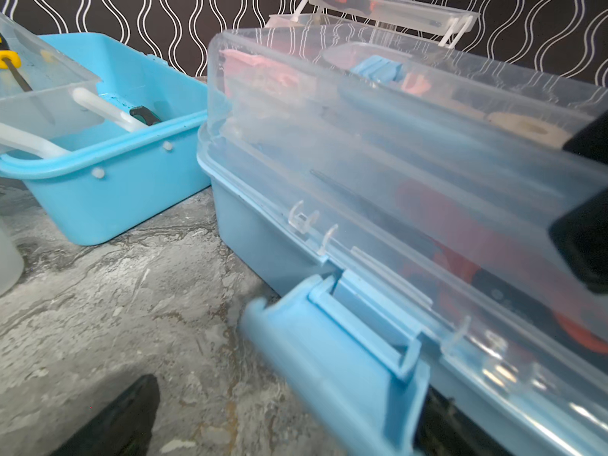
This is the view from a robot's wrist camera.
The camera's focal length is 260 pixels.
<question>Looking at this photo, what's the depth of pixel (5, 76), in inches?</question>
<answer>7.0 inches</answer>
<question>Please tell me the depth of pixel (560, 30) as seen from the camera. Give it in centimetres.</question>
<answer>46.7 centimetres</answer>
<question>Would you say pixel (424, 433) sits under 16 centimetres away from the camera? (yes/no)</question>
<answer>yes</answer>
